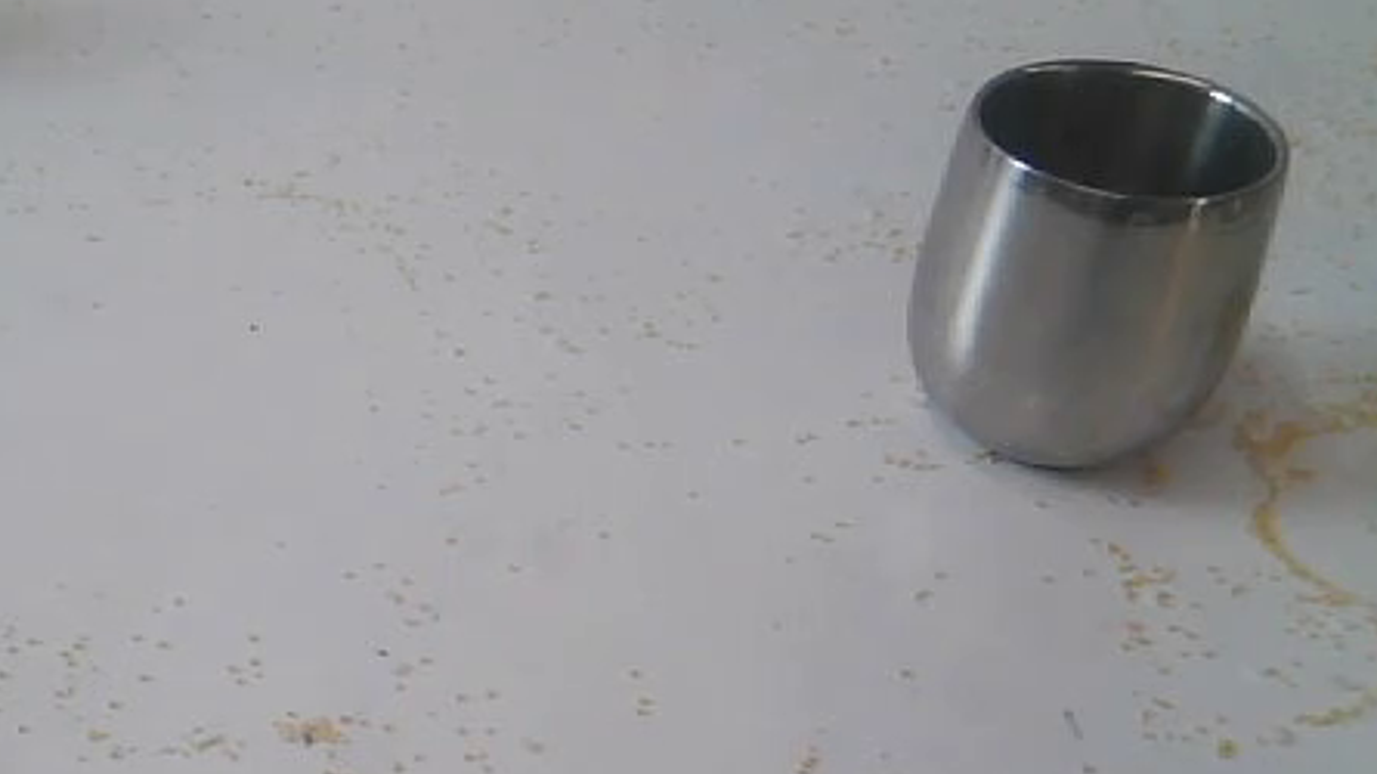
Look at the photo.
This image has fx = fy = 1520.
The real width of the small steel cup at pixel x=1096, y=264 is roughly 7.1 cm.
